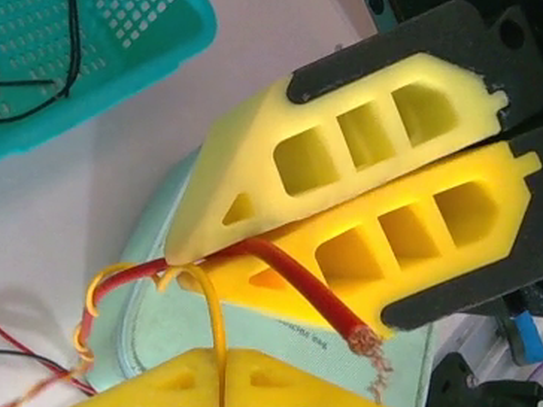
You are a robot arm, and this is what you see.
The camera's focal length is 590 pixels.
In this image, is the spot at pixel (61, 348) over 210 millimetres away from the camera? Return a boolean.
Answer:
true
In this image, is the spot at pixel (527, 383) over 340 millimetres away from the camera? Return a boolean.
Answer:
true
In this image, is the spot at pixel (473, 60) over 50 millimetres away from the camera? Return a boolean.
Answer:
true
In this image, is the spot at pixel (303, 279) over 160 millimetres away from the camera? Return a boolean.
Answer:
false
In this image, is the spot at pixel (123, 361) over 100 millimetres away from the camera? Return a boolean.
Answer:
true
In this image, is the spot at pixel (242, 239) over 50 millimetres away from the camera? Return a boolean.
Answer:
true
